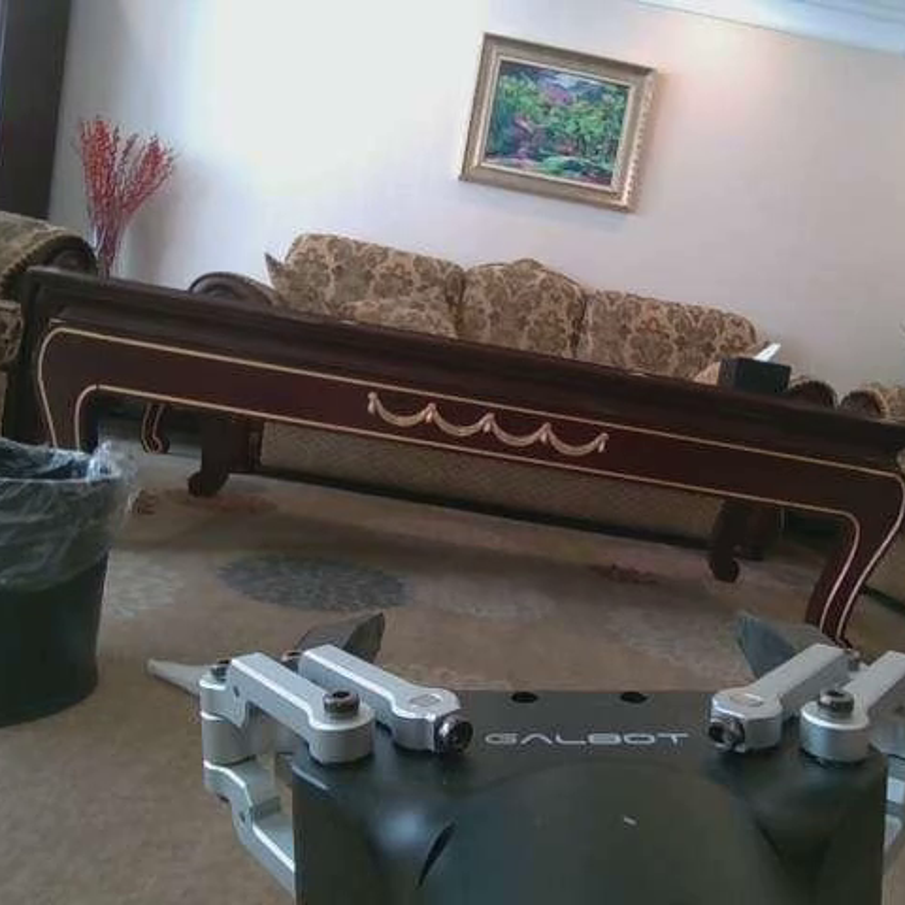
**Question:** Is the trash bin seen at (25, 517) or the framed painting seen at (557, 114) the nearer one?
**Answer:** It's the trash bin.

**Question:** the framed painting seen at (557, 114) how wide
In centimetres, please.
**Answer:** Close to 76.9 centimetres.

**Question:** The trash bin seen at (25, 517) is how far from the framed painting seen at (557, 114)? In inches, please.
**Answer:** About 123.5 inches apart.

